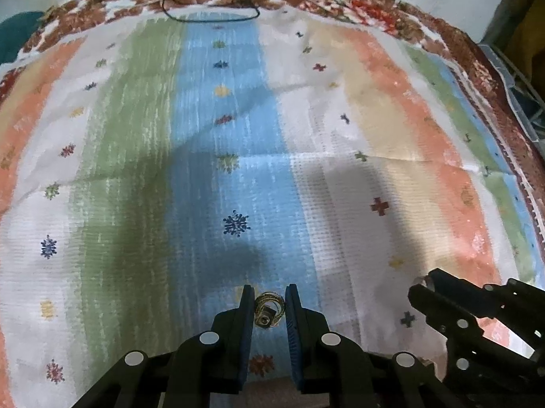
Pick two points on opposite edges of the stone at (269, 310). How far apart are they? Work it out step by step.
True size ≈ 1.9 cm
Edges: (269, 328), (270, 291)
Size in pixels = √((270 − 269)² + (328 − 291)²) = 37 px
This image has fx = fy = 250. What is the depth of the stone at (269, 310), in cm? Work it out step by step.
Distance from the camera = focal length × true size ÷ size in pixels = 250 × 1.9 ÷ 37 = 12.8 cm
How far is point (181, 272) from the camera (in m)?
0.182
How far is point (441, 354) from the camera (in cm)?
18.8
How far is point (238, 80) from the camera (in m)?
0.259
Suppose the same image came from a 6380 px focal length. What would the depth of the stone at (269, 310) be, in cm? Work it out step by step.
Distance from the camera = focal length × true size ÷ size in pixels = 6380 × 1.9 ÷ 37 = 327.6 cm
